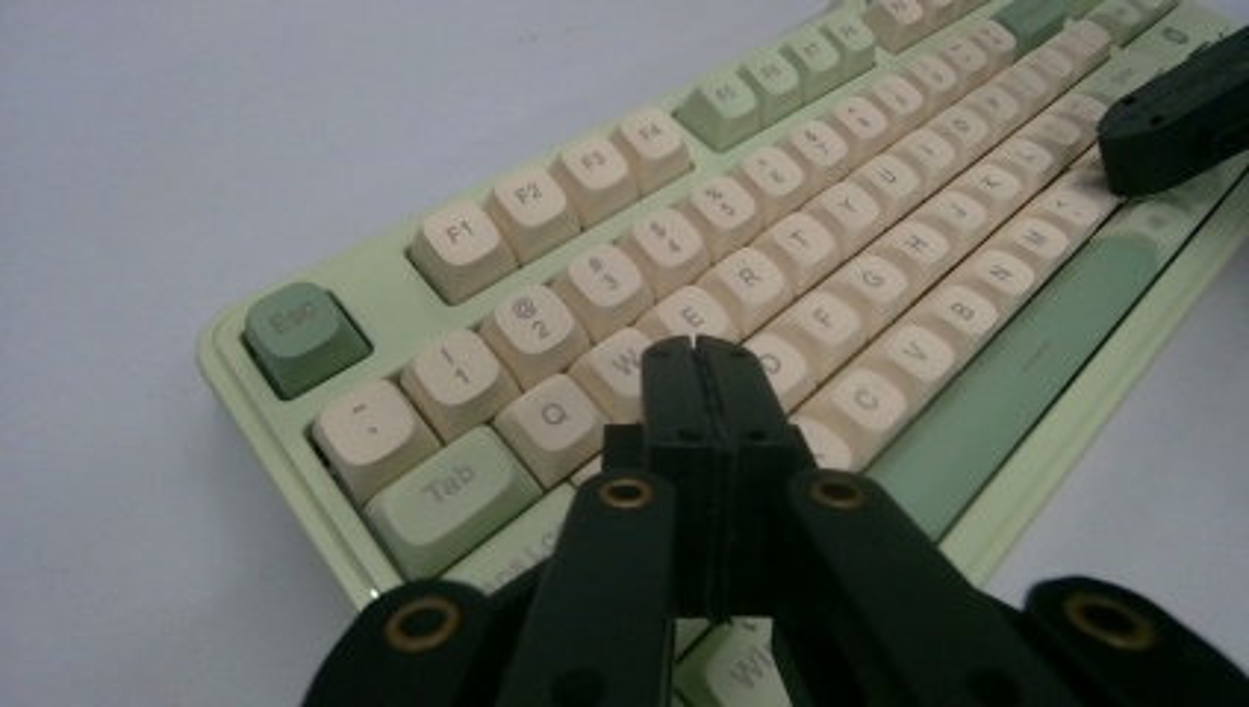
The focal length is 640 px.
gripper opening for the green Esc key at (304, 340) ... 1.9 cm
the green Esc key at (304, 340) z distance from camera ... 12.2 cm
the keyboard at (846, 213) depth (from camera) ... 16.2 cm
